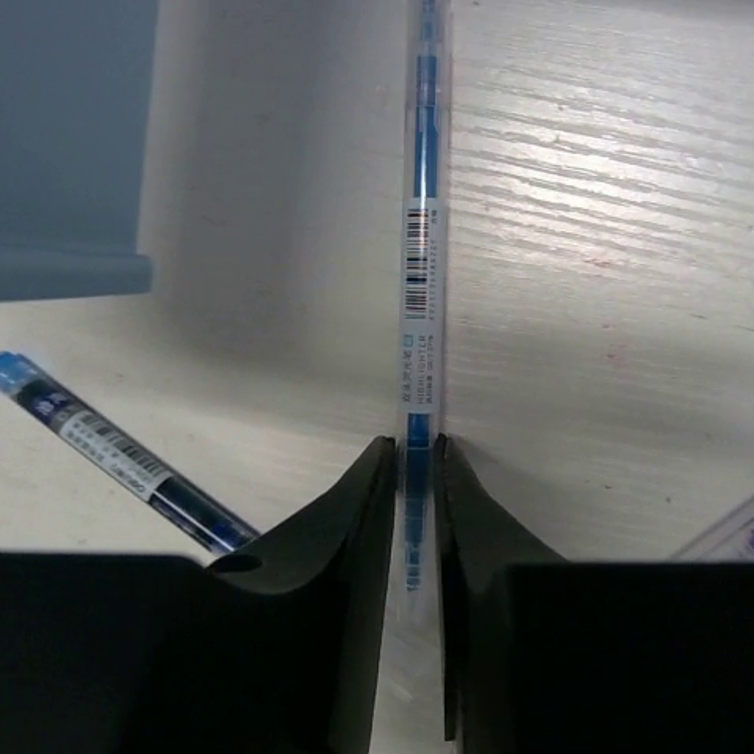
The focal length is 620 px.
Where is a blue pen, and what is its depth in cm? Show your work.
Position in the image: (49, 401)
Opposite edges: (105, 470), (130, 438)
Span in pixels = sqrt((130 - 105)^2 + (470 - 438)^2) = 41 px
Physical span: about 1.0 cm
Distance from the camera = focal length * physical span / span in pixels = 620 * 1.0 / 41 = 15.1 cm
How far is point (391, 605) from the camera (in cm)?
15.9
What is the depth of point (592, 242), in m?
0.139
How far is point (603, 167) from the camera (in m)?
0.136
